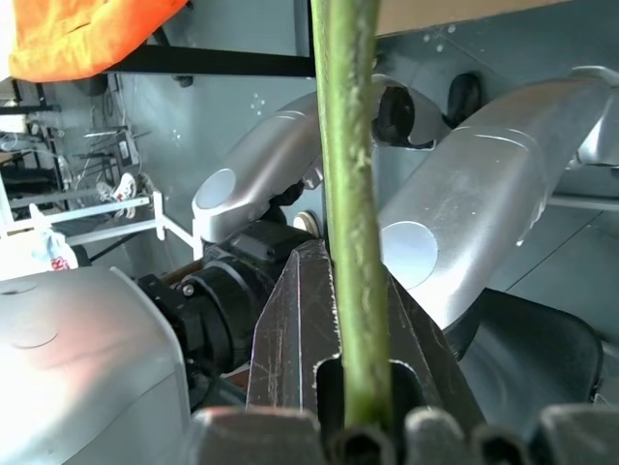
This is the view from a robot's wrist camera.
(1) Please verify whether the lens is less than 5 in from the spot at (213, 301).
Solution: Nope.
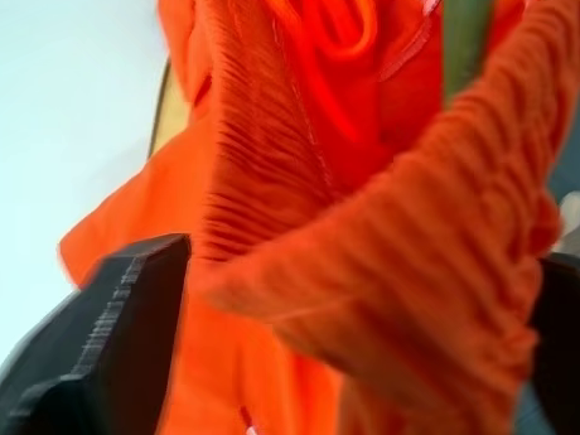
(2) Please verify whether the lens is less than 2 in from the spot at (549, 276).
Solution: Nope.
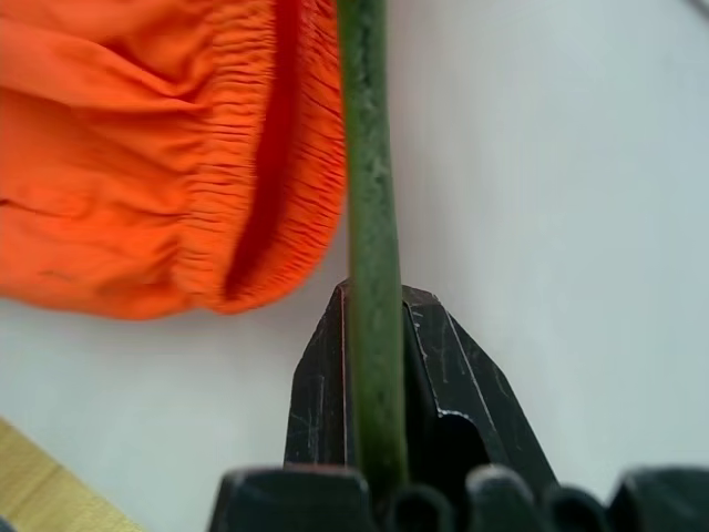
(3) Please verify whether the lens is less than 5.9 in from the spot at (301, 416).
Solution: Yep.
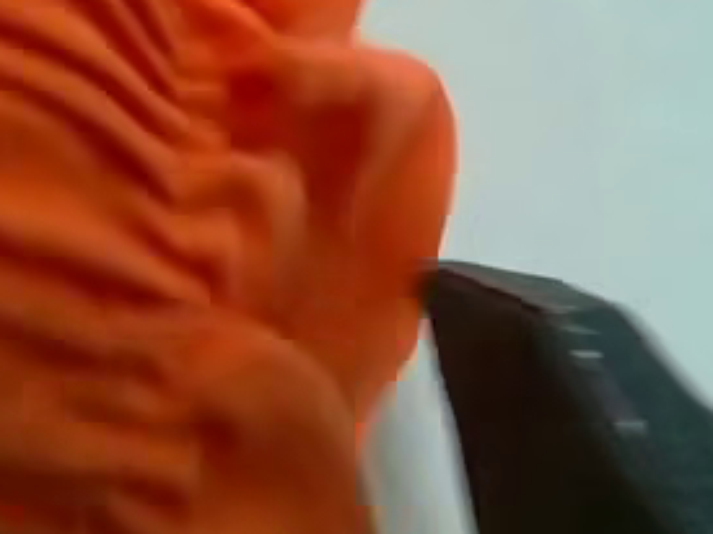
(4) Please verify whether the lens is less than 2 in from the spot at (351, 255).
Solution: Nope.
